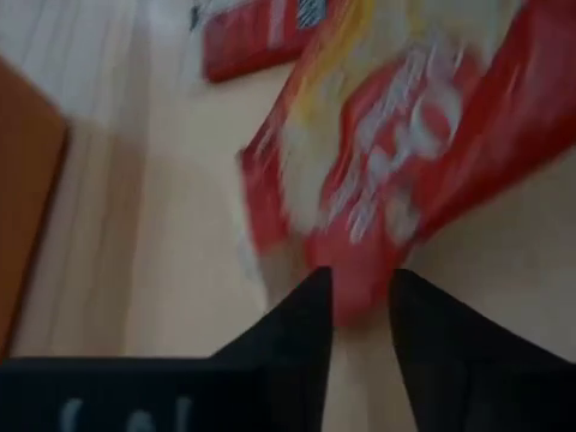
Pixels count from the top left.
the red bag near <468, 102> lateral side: Right.
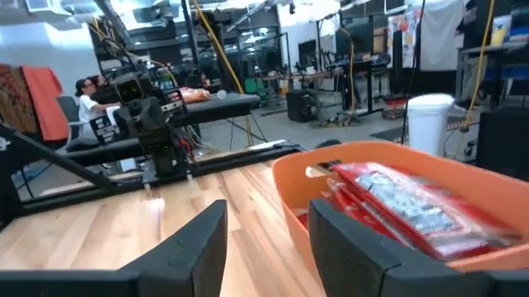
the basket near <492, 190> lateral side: Right.
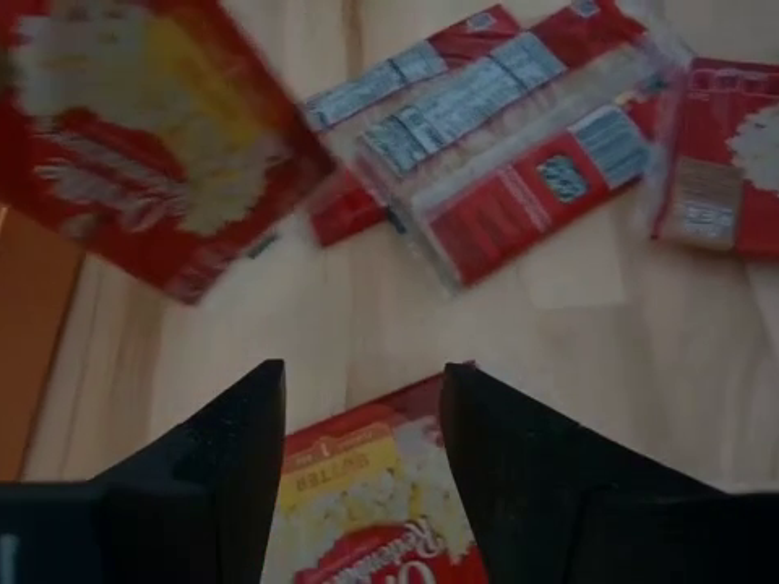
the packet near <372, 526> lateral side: Right.
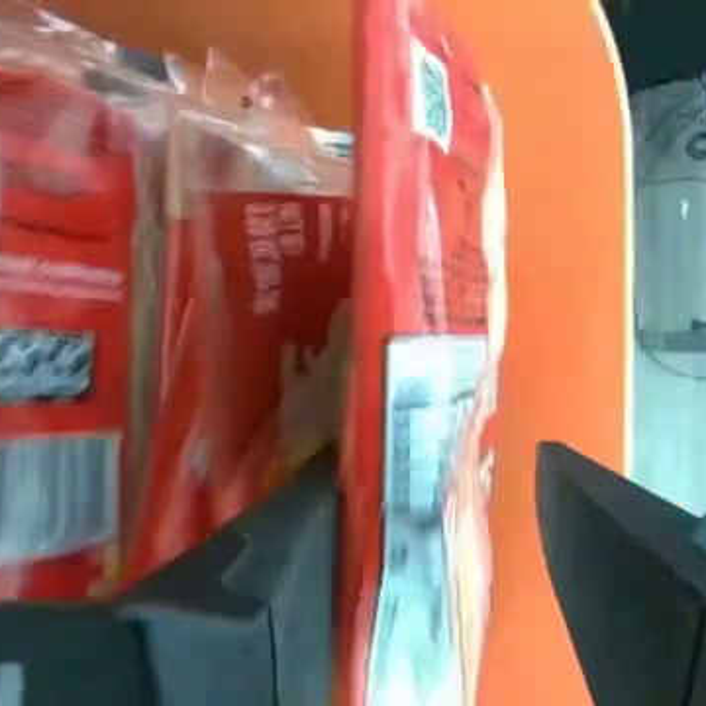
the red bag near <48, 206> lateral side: Left.
